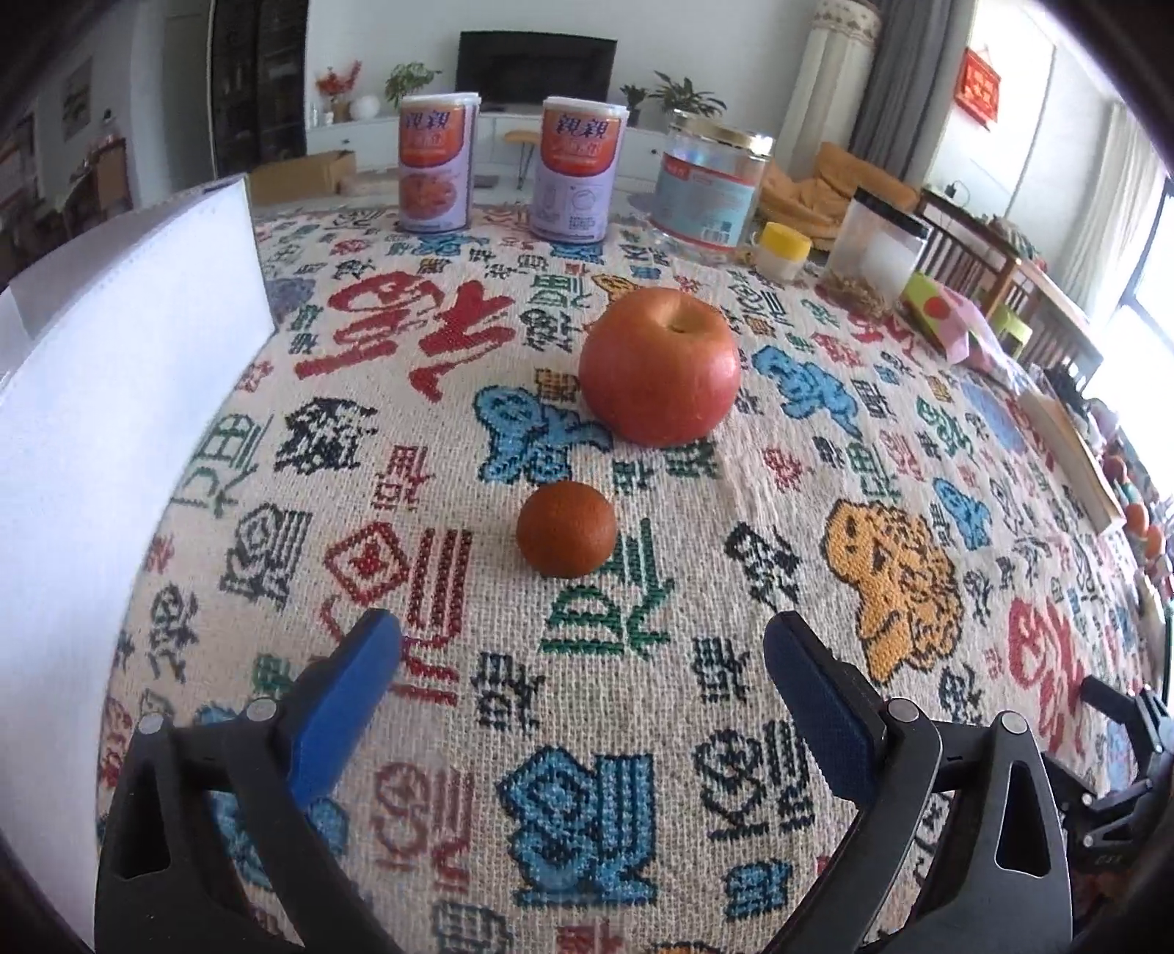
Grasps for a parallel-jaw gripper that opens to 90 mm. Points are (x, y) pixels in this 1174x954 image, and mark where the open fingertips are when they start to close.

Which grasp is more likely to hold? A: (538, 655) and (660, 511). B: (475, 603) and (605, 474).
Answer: B

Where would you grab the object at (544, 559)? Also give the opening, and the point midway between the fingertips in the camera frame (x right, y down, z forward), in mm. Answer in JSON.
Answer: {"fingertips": [[481, 536], [644, 546]], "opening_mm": 56, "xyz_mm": [-6, 19, 153]}

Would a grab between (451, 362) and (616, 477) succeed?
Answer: No

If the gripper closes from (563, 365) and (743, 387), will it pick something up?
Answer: Yes

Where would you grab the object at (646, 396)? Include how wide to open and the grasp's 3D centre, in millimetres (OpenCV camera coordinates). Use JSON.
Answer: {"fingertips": [[558, 345], [755, 411]], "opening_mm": 89, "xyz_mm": [32, -46, 184]}

